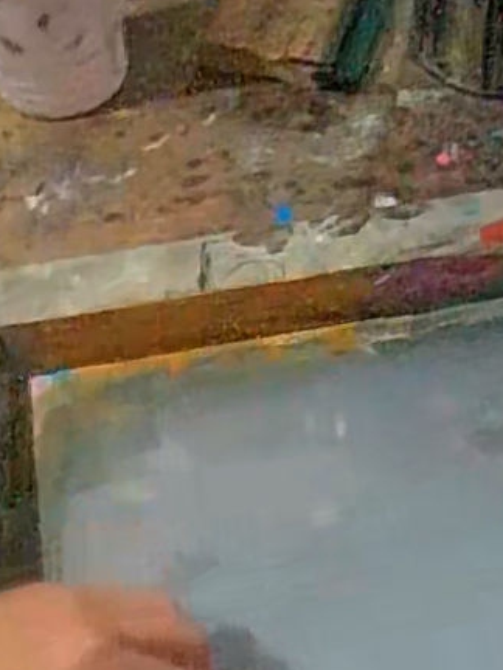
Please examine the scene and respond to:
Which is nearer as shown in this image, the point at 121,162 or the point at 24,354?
the point at 24,354

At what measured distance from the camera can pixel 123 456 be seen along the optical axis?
1.457 ft

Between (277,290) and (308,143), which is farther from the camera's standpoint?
(308,143)

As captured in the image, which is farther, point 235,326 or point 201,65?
point 201,65

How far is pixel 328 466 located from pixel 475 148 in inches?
8.68

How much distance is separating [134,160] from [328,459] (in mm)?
222

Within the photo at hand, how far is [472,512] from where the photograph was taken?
43.2 cm

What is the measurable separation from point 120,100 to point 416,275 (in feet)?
0.74

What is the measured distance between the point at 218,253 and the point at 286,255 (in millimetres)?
33

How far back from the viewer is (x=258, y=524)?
0.42 m

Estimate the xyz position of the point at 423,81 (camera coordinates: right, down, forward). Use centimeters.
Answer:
(10.3, -15.1, 57.2)

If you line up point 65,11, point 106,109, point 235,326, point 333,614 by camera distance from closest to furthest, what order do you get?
point 333,614
point 235,326
point 65,11
point 106,109

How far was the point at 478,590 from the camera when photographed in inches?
16.89

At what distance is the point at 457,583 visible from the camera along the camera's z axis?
0.43m

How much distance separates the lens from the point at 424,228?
458mm

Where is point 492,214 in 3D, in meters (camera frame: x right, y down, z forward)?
(0.117, -0.058, 0.460)

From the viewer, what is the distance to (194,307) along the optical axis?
45.4 centimetres

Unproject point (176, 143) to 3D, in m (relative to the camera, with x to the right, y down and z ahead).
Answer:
(-0.044, -0.111, 0.557)

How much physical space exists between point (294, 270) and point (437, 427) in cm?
10.1

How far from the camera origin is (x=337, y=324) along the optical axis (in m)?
0.48

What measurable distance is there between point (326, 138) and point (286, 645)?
29.1cm

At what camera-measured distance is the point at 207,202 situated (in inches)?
21.06

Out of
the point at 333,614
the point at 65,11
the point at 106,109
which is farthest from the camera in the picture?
the point at 106,109
